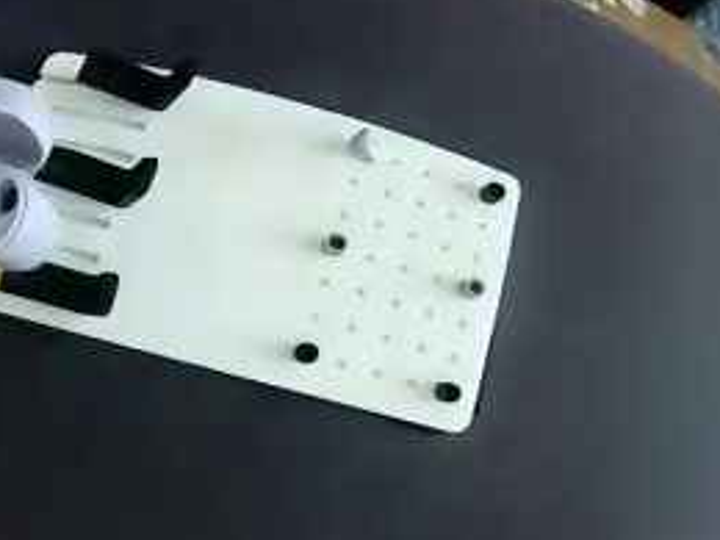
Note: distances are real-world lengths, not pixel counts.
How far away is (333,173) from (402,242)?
5.4 cm

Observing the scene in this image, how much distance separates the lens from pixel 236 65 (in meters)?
0.335

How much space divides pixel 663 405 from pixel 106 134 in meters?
0.387

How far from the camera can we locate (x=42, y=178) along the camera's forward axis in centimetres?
27.2

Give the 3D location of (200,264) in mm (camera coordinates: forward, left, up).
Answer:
(300, 83, 5)

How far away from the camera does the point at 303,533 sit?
0.288 m

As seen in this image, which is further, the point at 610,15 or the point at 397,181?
the point at 610,15

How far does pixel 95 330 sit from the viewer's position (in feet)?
0.925

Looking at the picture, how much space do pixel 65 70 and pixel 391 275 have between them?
0.753 ft

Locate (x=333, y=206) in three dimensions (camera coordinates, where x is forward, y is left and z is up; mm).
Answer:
(322, 14, 35)

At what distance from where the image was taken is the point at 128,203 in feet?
0.927

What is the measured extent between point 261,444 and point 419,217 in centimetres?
15.2

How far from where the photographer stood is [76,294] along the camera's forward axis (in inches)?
10.03

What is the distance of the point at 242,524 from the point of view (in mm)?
282

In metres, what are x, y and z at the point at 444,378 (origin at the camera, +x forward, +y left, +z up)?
(0.316, -0.046, -0.059)

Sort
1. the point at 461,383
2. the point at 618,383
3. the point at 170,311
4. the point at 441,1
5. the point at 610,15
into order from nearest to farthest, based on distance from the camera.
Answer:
the point at 170,311
the point at 461,383
the point at 618,383
the point at 441,1
the point at 610,15

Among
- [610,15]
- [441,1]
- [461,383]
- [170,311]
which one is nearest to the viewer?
[170,311]

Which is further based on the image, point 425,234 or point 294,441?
point 425,234

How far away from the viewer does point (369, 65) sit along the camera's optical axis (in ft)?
1.158

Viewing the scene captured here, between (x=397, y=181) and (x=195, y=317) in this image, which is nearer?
(x=195, y=317)

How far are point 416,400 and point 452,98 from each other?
190 mm

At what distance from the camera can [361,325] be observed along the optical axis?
1.023 feet

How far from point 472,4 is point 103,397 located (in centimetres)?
34.7
